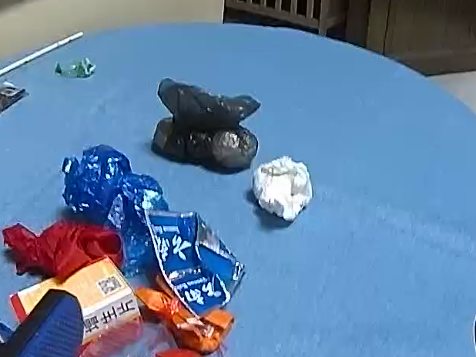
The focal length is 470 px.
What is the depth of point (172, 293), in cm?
32.8
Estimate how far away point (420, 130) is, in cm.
59.0
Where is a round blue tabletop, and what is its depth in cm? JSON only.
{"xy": [383, 306], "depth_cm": 34.9}
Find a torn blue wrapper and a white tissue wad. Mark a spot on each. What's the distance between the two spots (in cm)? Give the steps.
Torn blue wrapper: pixel (192, 264), depth: about 34.6 cm
White tissue wad: pixel (282, 189), depth: about 42.9 cm
Offset across the image: about 8.7 cm
Depth offset = 42.9 - 34.6 = 8.3 cm
Total distance = sqrt(offset across the image^2 + depth offset^2) = sqrt(8.7^2 + 8.3^2) = 12.0 cm
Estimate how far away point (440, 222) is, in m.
0.437
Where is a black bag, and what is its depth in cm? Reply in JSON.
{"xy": [201, 124], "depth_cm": 48.0}
